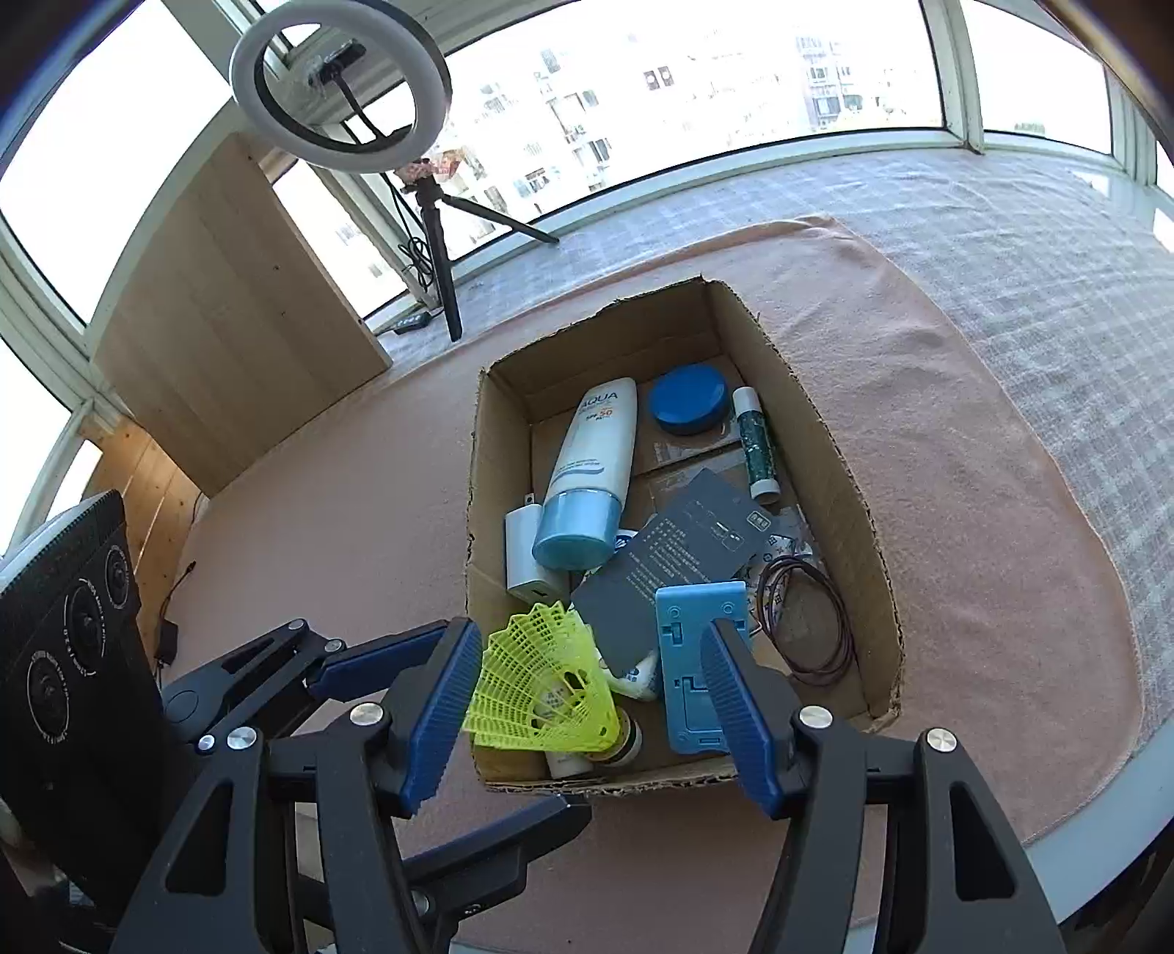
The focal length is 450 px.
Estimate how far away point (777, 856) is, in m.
0.14
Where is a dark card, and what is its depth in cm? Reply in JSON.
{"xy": [711, 528], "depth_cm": 20.3}
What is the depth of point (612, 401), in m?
0.27
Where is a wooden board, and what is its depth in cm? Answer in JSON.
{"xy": [230, 339], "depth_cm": 45.7}
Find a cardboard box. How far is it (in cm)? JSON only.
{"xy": [687, 323], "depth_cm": 27.7}
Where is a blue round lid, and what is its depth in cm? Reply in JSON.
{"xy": [690, 398], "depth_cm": 26.3}
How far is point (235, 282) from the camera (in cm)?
40.1
